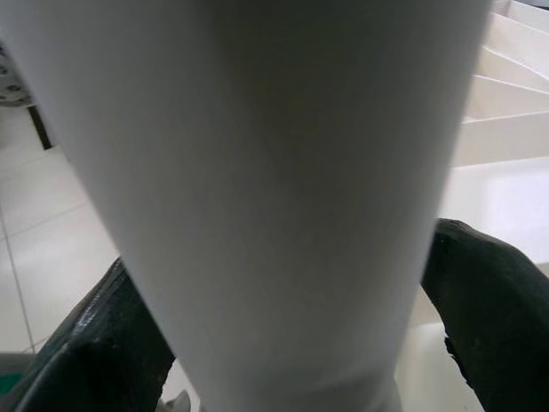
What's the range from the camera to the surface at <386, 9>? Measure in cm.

5.1

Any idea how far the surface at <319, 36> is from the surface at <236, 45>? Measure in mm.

12

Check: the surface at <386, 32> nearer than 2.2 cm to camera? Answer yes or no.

No.

